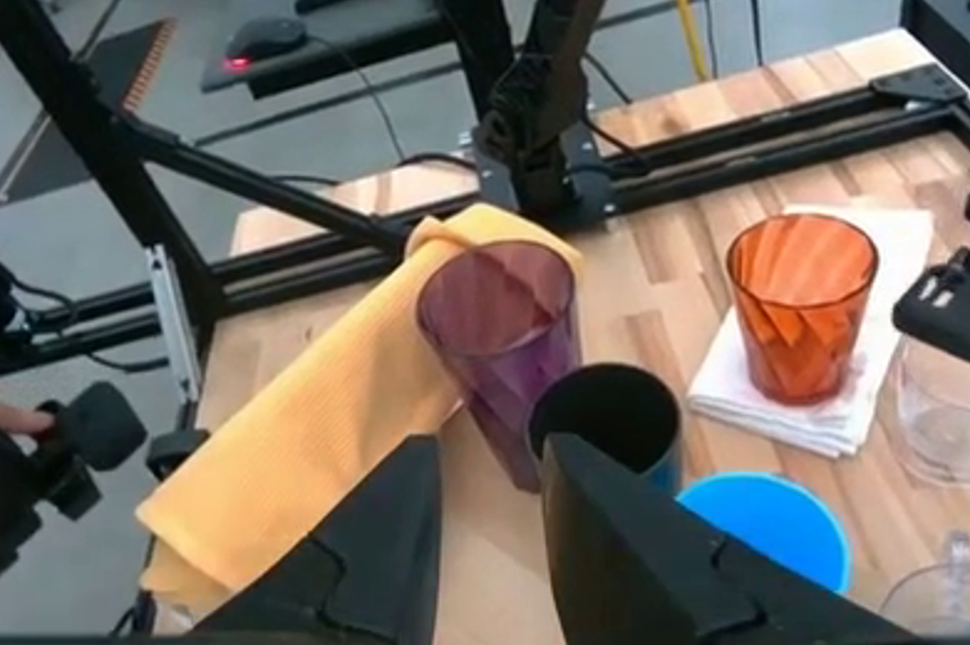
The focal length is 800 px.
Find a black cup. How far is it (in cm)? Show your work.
Location: (606, 405)
Endpoints: (540, 399), (679, 438)
Size in the image = √((679 − 540)² + (438 − 399)²) = 144 px
Real size ≈ 7.4 cm
Distance = focal length × real size / size in the image = 800 × 7.4 / 144 = 41.1 cm
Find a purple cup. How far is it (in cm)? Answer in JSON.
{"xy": [494, 308], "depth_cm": 52.4}
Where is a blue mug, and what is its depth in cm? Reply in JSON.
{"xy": [765, 509], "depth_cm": 40.5}
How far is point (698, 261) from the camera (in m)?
0.709
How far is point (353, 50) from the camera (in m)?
1.119
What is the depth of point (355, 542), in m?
0.072
